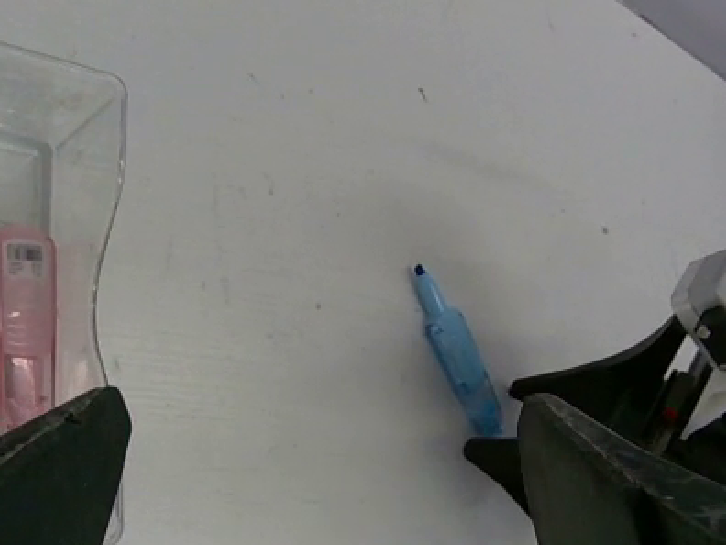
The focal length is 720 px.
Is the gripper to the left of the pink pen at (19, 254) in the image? Nope.
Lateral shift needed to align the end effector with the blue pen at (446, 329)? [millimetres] Right by 62 mm.
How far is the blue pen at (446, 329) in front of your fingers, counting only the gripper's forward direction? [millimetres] ~181 mm.
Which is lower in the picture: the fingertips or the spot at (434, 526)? The spot at (434, 526).
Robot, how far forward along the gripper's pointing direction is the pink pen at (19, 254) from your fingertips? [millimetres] ~108 mm.
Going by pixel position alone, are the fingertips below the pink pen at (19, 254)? Yep.
